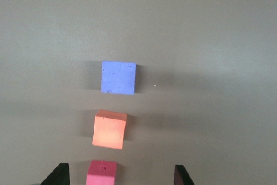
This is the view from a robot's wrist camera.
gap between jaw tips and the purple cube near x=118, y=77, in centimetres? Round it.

Approx. 21 centimetres

